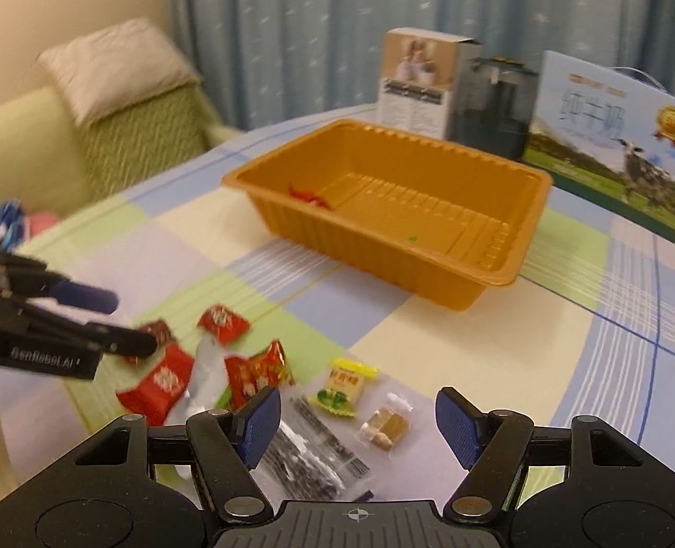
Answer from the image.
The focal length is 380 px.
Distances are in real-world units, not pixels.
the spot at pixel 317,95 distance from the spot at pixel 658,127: 878 mm
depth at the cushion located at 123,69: 931 mm
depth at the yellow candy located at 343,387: 236 mm
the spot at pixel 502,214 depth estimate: 403 mm
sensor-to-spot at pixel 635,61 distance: 453 mm
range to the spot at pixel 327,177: 467 mm
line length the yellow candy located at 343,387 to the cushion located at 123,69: 1187 mm
